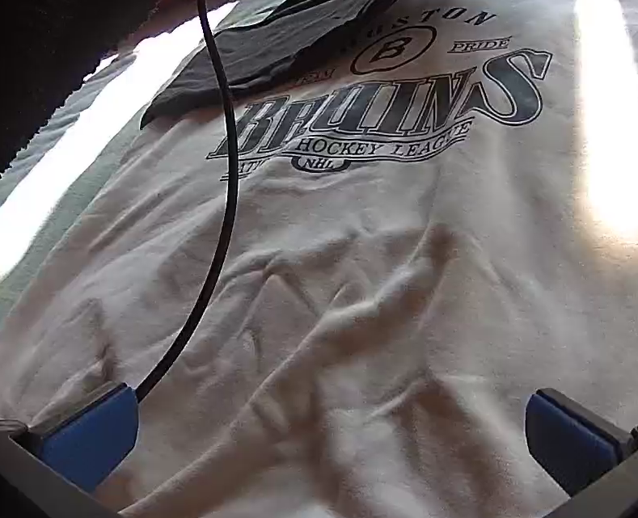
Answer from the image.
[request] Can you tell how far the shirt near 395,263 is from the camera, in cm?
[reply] about 25.5 centimetres
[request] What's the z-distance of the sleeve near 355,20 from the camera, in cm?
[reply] about 42.8 centimetres
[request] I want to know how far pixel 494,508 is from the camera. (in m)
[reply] about 0.173 metres
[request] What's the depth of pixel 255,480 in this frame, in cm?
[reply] about 21.6 centimetres
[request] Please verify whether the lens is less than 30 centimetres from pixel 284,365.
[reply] yep
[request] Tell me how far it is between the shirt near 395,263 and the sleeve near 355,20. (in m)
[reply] about 0.250 metres
